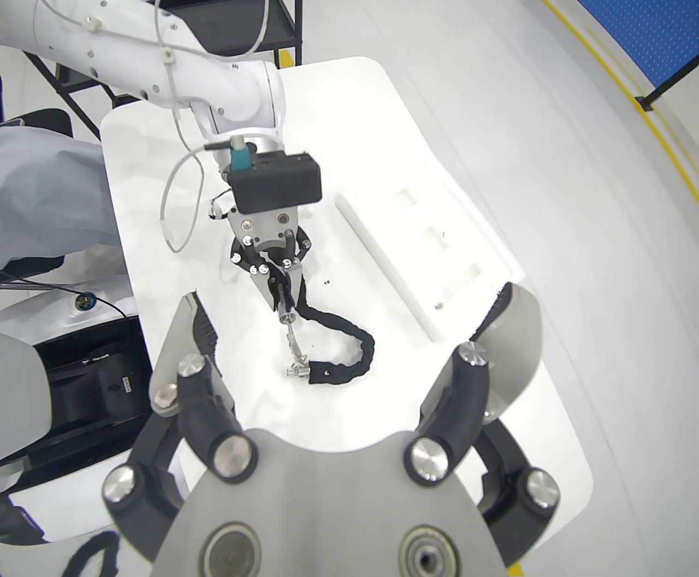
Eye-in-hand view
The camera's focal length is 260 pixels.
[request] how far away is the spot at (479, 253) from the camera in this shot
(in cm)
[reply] 46.3 centimeters.
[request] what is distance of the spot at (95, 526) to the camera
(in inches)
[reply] 19.5 inches.
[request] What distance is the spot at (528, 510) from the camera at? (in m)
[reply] 0.060 meters.
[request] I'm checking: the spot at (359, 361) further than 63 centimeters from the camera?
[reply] No.
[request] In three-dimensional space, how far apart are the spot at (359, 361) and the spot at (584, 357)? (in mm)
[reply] 1298 millimeters.
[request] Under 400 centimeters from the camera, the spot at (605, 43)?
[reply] Yes.
